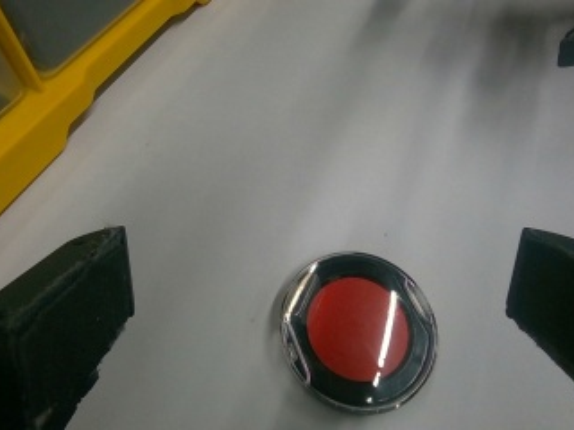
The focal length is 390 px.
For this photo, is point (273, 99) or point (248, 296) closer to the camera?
point (248, 296)
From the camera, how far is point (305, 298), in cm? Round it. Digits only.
16
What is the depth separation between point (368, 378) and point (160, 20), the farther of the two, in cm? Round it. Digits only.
9
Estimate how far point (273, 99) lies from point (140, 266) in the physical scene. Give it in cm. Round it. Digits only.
12
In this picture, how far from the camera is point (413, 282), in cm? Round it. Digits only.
17
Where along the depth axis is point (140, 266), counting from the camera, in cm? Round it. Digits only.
17
